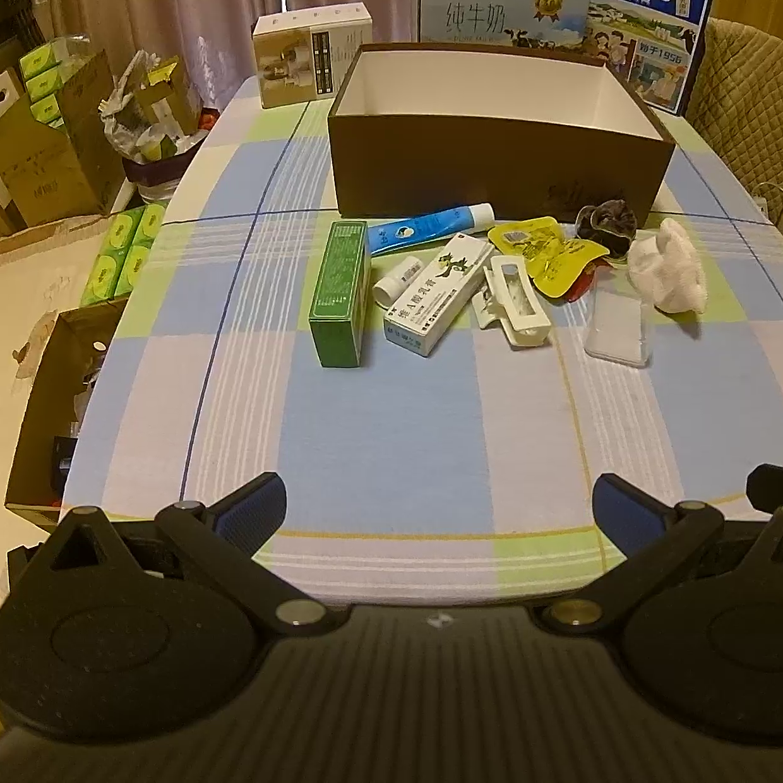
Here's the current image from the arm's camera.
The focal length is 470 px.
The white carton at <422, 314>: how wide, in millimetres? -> Approximately 46 mm
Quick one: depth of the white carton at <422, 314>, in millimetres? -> Approximately 368 mm
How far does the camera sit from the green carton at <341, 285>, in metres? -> Approximately 0.343 m
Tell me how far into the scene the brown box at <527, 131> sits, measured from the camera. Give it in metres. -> Approximately 0.398 m
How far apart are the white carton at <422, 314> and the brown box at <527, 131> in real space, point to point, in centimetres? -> Approximately 20.4 cm
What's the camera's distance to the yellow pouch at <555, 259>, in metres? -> Approximately 0.425 m
